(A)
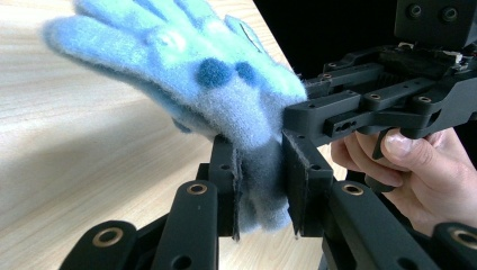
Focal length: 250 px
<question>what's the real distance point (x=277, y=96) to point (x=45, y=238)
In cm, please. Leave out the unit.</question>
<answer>14.0</answer>
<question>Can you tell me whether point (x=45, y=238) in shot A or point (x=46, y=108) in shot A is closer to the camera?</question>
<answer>point (x=45, y=238) in shot A</answer>
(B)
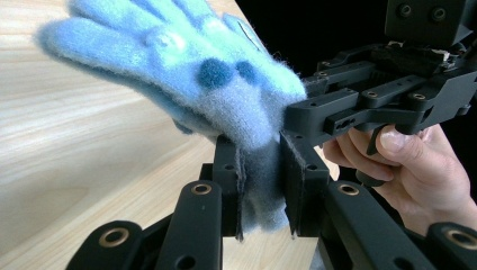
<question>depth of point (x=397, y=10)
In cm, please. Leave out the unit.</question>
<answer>16.1</answer>
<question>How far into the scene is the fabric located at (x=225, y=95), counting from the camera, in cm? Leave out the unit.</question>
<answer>9.5</answer>
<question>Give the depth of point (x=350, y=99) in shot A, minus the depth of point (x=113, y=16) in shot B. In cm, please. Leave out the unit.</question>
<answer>2.4</answer>
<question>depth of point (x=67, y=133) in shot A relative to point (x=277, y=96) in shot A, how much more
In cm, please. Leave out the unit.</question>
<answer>5.1</answer>
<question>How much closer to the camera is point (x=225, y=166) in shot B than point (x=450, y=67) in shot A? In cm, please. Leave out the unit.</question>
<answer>6.6</answer>
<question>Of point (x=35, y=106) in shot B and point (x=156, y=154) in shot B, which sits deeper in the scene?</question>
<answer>point (x=156, y=154) in shot B</answer>
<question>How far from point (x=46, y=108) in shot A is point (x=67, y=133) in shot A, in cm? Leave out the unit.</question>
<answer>1.9</answer>
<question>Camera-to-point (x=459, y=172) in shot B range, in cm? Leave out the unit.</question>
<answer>17.4</answer>
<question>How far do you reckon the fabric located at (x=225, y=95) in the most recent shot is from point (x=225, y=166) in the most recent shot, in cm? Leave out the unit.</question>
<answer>3.4</answer>
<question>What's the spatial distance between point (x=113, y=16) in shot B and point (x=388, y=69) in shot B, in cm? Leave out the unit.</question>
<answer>16.5</answer>
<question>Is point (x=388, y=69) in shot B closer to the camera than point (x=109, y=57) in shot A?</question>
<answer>no</answer>
